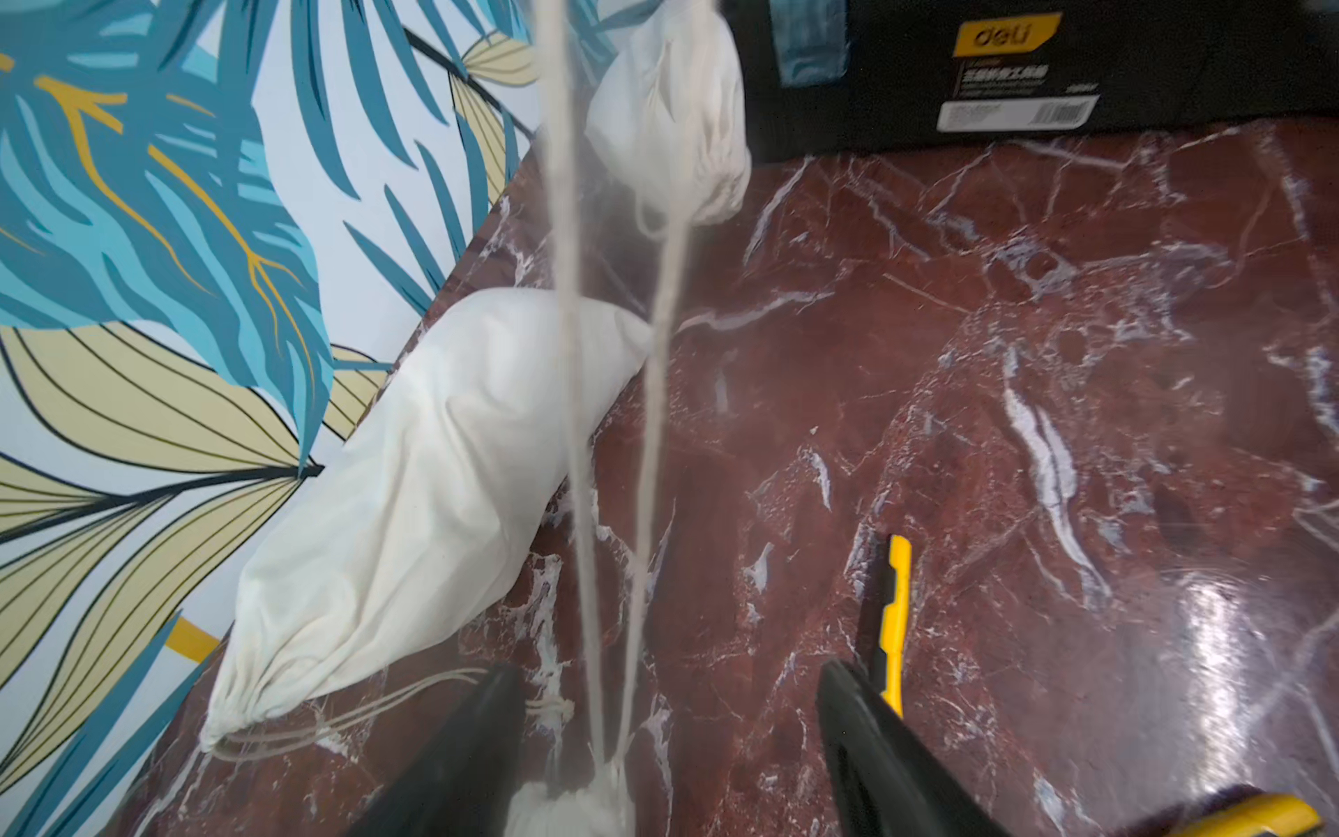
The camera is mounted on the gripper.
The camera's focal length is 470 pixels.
* **grip width for the bag at (397, 547):** 115 millimeters
